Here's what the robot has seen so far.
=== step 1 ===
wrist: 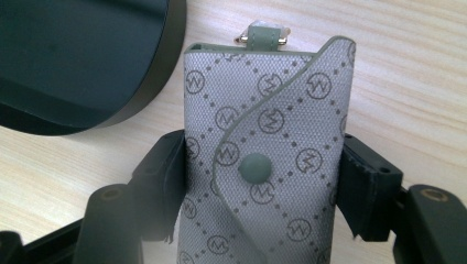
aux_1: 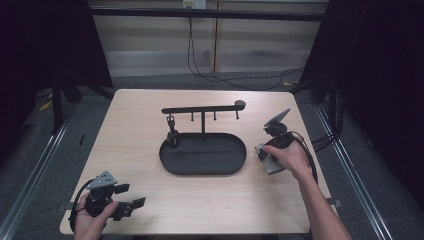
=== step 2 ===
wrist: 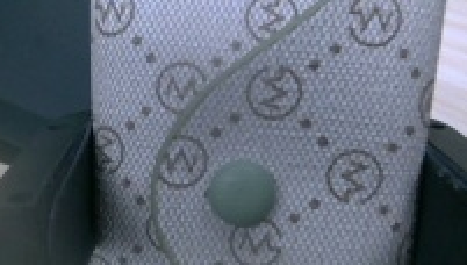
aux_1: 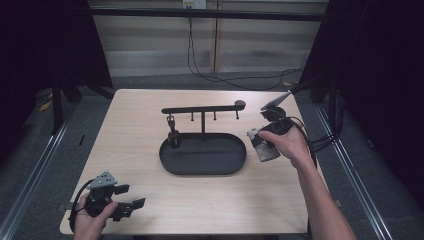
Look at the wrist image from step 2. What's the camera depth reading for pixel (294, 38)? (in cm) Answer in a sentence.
It's 7.4 cm away.

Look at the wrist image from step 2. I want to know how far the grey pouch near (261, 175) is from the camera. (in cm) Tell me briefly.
Approximately 7.8 cm.

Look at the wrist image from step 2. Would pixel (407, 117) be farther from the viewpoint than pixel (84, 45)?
no

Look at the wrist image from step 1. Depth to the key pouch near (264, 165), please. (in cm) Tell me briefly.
Approximately 7.5 cm.

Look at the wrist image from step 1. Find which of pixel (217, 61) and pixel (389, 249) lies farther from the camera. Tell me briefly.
Looks like pixel (389, 249).

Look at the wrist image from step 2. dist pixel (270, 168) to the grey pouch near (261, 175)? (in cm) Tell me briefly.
About 0.2 cm apart.

